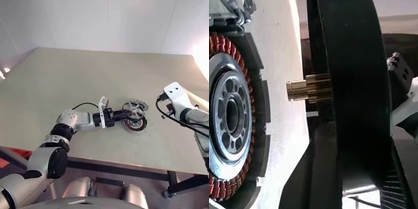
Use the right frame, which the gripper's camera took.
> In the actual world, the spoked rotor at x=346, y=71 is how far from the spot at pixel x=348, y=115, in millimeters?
12
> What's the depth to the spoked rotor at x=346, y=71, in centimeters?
7.2
